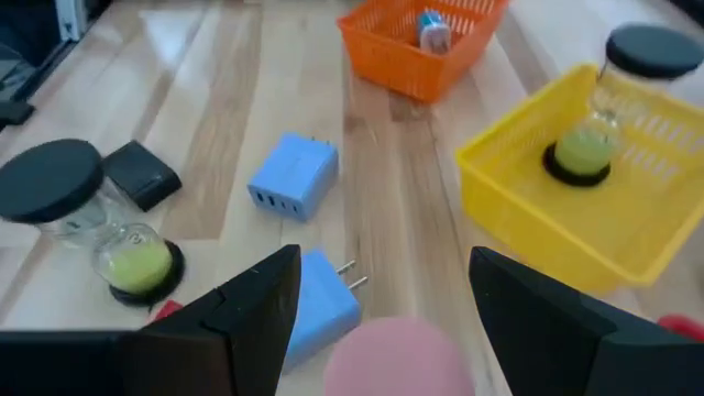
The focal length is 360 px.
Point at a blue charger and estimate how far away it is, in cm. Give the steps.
Pixel: (292, 182)
Edges: (274, 210), (316, 141)
Size in pixels = √((316 − 274)² + (210 − 141)²) = 81 px
Physical size ≈ 6.0 cm
Distance = focal length × physical size ÷ size in pixels = 360 × 6.0 ÷ 81 = 26.7 cm
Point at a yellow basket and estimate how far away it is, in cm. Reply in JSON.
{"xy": [600, 235], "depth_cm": 23.7}
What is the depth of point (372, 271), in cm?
23.0
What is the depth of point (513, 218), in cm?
20.5
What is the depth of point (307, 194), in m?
0.239
